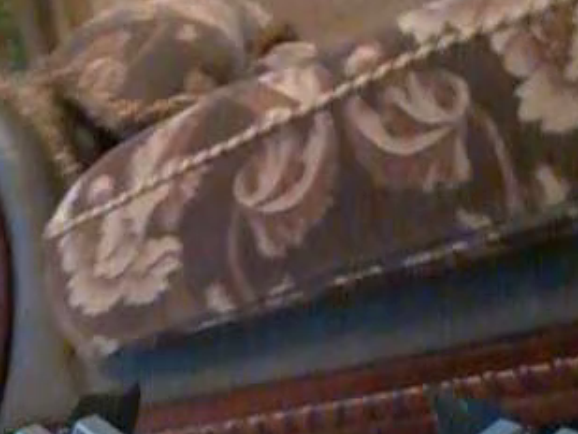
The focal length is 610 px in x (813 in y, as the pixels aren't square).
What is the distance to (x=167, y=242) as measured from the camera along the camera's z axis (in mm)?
784

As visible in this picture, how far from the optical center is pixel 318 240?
2.364 ft

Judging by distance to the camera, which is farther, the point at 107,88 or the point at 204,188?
the point at 107,88

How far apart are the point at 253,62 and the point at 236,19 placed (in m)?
0.080

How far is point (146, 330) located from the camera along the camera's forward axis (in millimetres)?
812

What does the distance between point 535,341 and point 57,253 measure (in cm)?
64.1

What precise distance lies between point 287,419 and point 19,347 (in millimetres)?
456

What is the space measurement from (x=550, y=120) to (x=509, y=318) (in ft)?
0.701

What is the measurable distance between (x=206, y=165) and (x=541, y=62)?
0.392 metres

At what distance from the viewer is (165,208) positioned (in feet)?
2.575

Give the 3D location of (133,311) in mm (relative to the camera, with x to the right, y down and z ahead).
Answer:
(-208, 95, 806)

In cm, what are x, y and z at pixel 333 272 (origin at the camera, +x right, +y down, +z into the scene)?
(5.2, 4.9, 72.1)

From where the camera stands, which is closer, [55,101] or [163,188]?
[163,188]

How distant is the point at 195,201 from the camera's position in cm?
77.1

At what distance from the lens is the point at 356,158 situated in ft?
2.305

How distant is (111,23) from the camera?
0.994 m

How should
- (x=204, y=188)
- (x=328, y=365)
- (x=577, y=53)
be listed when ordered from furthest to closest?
1. (x=328, y=365)
2. (x=204, y=188)
3. (x=577, y=53)

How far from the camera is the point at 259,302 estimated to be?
0.758 m

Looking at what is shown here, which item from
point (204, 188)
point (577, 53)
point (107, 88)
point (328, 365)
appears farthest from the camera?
point (107, 88)

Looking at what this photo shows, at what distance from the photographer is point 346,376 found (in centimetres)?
83.5

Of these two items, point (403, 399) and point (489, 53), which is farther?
point (403, 399)

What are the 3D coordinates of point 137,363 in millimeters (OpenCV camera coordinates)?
(-233, 170, 926)

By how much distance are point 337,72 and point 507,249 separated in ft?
0.799
